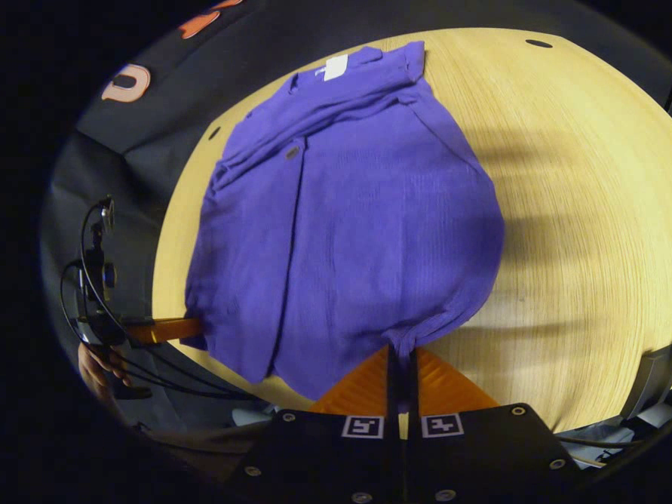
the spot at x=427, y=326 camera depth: 13.6 cm.
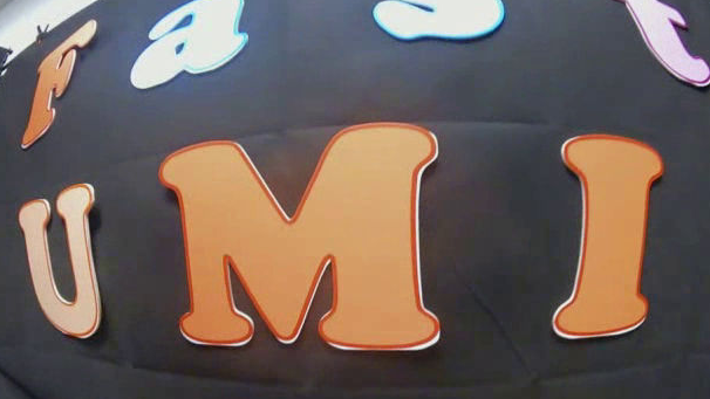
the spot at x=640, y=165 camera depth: 39.3 cm.
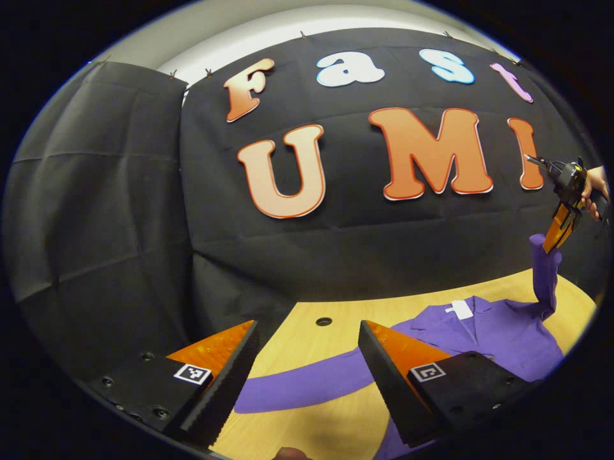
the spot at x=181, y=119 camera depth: 69.7 cm.
